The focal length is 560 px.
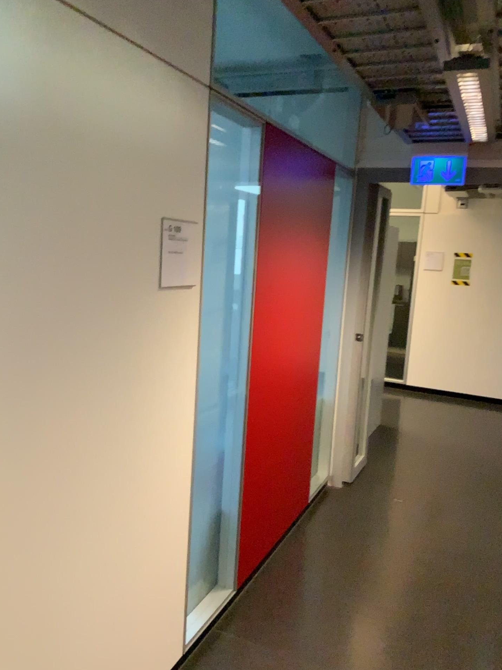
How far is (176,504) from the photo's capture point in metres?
2.01

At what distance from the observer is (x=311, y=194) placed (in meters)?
2.86

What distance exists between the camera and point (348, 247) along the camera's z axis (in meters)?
3.81

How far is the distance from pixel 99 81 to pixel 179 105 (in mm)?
383

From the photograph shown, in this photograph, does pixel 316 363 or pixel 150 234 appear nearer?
pixel 150 234

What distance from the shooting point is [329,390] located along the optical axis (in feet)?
12.2

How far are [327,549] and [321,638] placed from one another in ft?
2.48

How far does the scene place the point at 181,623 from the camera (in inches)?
82.8

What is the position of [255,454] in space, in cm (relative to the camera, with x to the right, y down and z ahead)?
(2, 56, 267)

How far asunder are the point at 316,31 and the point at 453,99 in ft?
3.00

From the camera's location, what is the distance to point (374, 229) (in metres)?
4.10

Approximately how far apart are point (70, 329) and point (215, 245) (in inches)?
42.6

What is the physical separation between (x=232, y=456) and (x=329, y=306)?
1.45m

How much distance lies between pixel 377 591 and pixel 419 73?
2.33 meters

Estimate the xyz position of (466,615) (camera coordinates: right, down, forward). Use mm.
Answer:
(1005, 1303, 2649)

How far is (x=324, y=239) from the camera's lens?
10.1 ft

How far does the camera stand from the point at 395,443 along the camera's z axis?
192 inches

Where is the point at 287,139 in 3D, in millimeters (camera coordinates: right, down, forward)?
(173, -927, 2669)

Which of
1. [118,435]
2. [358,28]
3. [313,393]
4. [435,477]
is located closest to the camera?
[118,435]

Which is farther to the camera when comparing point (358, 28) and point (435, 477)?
point (435, 477)

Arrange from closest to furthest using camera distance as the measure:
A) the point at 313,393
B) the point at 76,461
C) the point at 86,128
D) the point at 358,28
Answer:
1. the point at 86,128
2. the point at 76,461
3. the point at 358,28
4. the point at 313,393

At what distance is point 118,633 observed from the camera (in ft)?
5.65

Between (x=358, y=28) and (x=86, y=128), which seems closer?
(x=86, y=128)
